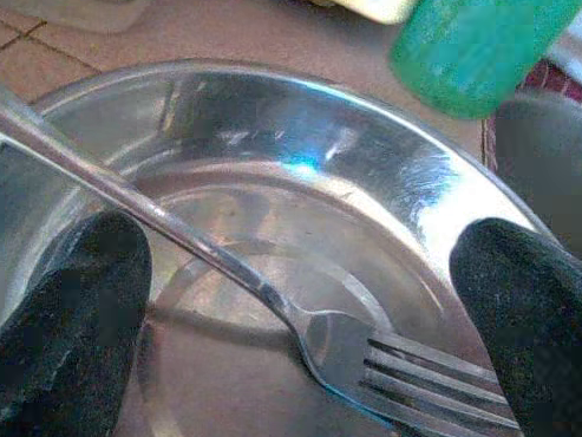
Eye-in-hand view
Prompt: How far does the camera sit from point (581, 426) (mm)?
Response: 67 mm

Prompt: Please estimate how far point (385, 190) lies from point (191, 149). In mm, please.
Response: 65 mm

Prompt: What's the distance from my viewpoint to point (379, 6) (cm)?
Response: 20.9 cm

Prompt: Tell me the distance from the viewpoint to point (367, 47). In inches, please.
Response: 9.3 in

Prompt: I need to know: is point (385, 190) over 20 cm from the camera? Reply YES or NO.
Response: NO

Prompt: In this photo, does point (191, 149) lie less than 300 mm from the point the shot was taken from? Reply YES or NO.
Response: YES

